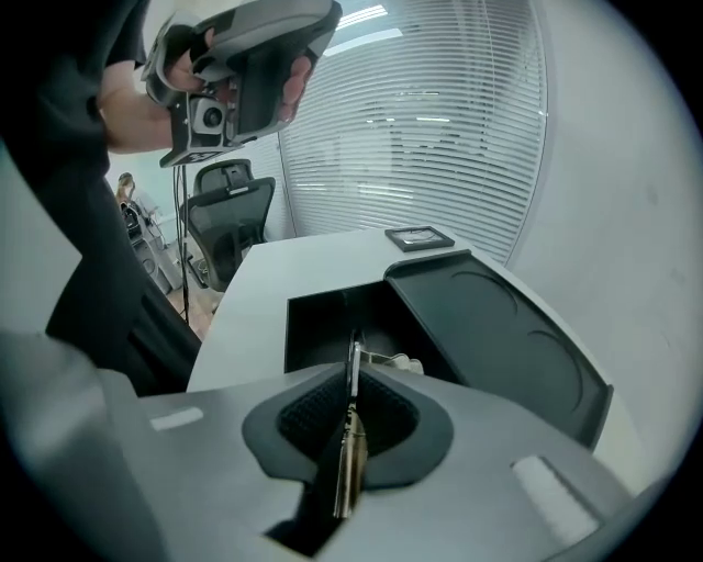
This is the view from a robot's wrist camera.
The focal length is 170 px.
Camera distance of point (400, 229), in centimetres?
46.9 cm
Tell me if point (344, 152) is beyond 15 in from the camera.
yes
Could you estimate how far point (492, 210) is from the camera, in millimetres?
500 mm
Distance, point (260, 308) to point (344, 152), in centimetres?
80.8 cm
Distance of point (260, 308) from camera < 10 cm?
no
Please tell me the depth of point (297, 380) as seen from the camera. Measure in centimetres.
7.3 cm
